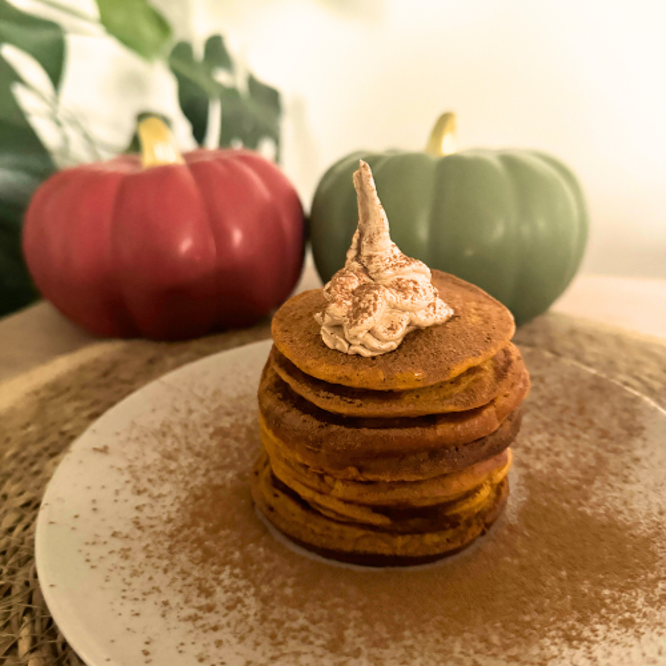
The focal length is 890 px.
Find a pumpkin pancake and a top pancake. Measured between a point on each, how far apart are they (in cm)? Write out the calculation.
Pumpkin pancake: pixel (378, 432), depth ≈ 32.5 cm
Top pancake: pixel (416, 348), depth ≈ 33.1 cm
Difference across the image ≈ 3.4 cm
Depth difference = 33.1 - 32.5 = 0.6 cm
Distance = sqrt(difference across the image^2 + depth difference^2) = sqrt(3.4^2 + 0.6^2) = 3.5 cm
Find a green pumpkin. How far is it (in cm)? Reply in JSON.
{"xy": [465, 217], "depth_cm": 47.9}
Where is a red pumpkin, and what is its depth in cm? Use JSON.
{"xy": [167, 239], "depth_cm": 48.4}
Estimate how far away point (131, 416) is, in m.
0.407
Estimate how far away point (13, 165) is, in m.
0.576
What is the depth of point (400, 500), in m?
0.336
